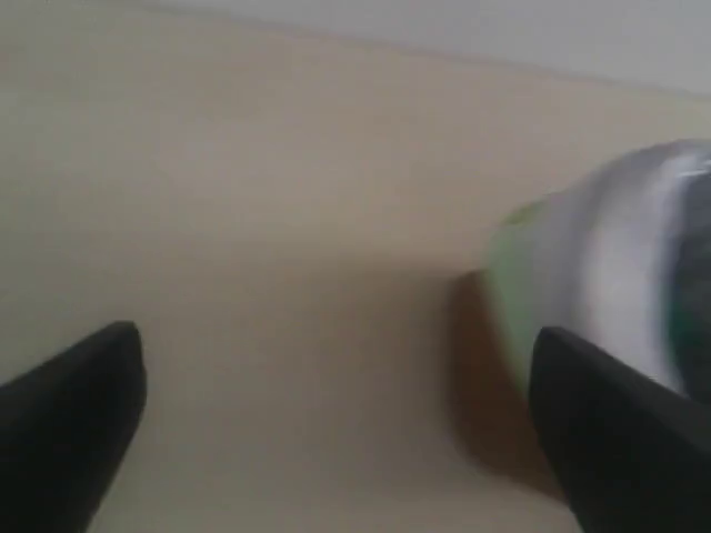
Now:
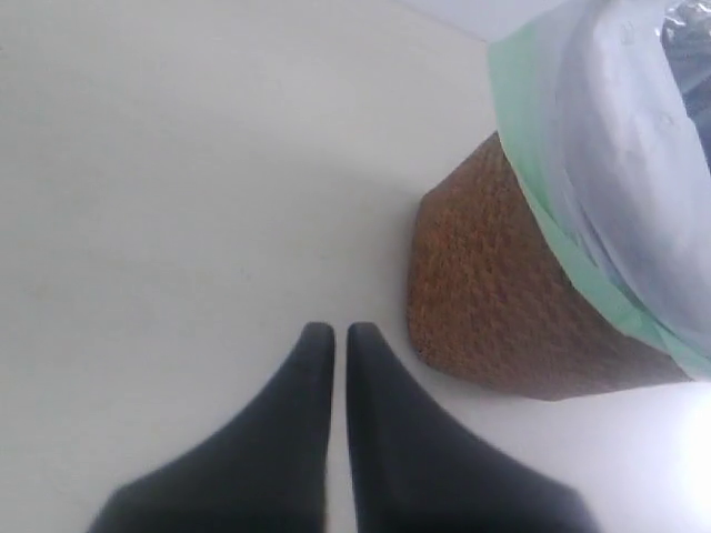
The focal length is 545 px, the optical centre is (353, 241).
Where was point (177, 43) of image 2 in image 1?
[219, 160]
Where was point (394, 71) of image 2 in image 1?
[443, 121]
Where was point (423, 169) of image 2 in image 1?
[476, 234]
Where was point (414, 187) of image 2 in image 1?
[466, 258]
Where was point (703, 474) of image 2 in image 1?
out of view
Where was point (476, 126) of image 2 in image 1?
[536, 163]
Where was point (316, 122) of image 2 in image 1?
[361, 210]
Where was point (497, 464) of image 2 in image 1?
on the gripper
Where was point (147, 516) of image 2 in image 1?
on the gripper
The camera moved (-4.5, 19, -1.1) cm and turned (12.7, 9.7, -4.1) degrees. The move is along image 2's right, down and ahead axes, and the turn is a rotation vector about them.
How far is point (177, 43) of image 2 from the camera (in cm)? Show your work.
In image 1: (219, 160)
Lens distortion: small
With the camera's turn undone = (219, 160) rotated by (-12.7, -9.7, 4.1) degrees = (120, 267)
Parallax in y = 267 - 43 = 224 px
Pixels from centre = 267 - 241 = 26 px
Depth = (focal length * move down - pixels from centre * move ahead) / parallax = (545 * 19 - 26 * (-1.1)) / 224 = (10355 - (-28.6)) / 224 = 10383.6 / 224 = 46.4 cm
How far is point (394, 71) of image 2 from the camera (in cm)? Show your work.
In image 1: (443, 121)
Lens distortion: small
With the camera's turn undone = (443, 121) rotated by (-12.7, -9.7, 4.1) degrees = (352, 248)
Parallax in y = 248 - 71 = 177 px
Pixels from centre = 248 - 241 = 7 px
Depth = (focal length * move down - pixels from centre * move ahead) / parallax = (545 * 19 - 7 * (-1.1)) / 177 = (10355 - (-7.7)) / 177 = 10362.7 / 177 = 58.5 cm
